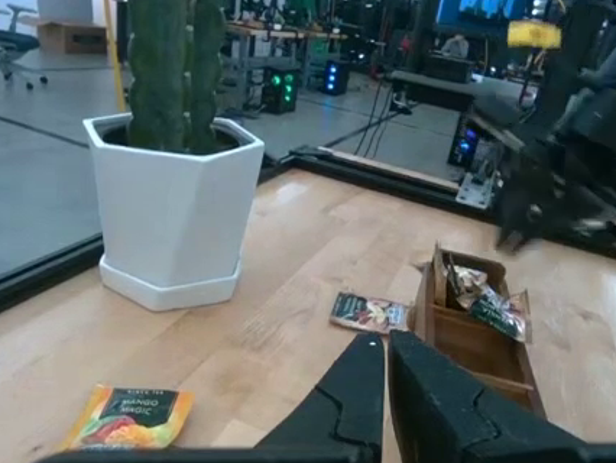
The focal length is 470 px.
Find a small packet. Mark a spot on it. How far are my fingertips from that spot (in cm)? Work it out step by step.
Where the fingertips would meet: at (381, 342), depth ≈ 11.0 cm
Small packet: at (133, 417), depth ≈ 28.4 cm
Ahead = object depth − fingertip depth = 28.4 − 11.0 = 17.4 cm
Right of the fingertips ≈ -13.5 cm
Down from the fingertips ≈ 7.6 cm
Straight-line distance = √(ahead² + right² + down²) = √(17.4² + (-13.5)² + 7.6²) = 23.3 cm
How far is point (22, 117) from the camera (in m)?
3.146
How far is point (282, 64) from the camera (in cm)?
358.9
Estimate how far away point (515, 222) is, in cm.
36.6
